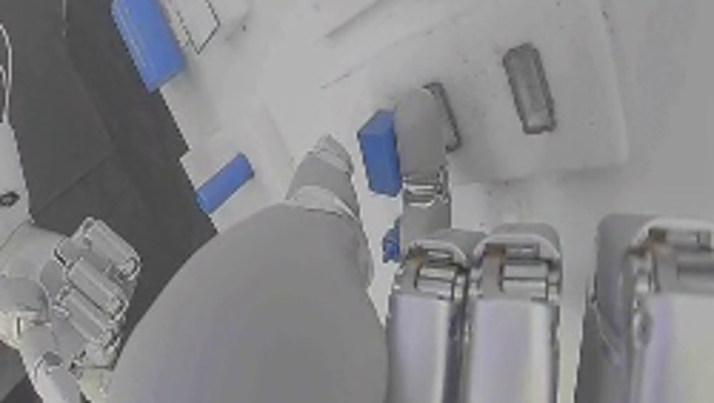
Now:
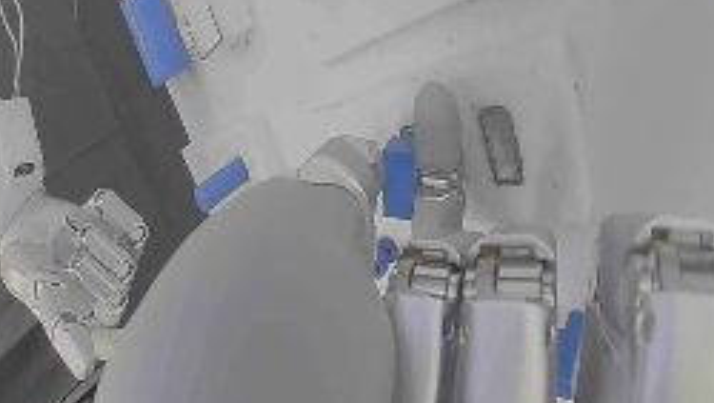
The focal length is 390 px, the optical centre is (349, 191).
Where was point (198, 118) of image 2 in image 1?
[196, 119]
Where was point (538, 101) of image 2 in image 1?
[566, 34]
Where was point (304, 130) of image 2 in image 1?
[309, 112]
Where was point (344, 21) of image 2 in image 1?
out of view
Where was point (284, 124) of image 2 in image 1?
[287, 110]
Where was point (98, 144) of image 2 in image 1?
[94, 169]
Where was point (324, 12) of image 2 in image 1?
out of view
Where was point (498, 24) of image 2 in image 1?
out of view
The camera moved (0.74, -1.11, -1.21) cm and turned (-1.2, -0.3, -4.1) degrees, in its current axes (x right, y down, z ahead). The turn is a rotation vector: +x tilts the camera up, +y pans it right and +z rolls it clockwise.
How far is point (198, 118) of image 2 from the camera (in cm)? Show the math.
Match in image 1: (196, 119)
Lens distortion: too large to triangulate
Depth by eye ≈ 30.9 cm
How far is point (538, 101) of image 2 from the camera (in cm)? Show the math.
Match in image 1: (566, 34)
Lens distortion: too large to triangulate
Depth by eye ≈ 10.6 cm
